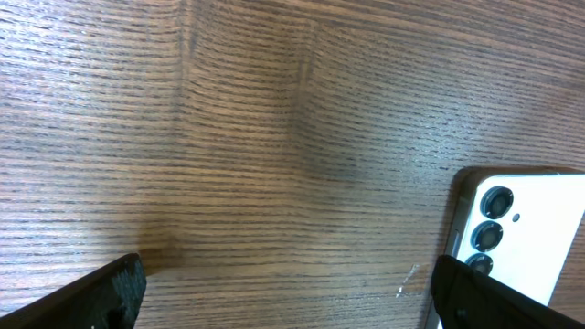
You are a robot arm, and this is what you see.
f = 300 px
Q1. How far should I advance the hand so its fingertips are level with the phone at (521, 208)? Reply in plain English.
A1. The remaining forward travel before the fingers are even with the phone at (521, 208) is 3.8 centimeters.

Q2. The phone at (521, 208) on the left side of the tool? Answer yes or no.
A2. no

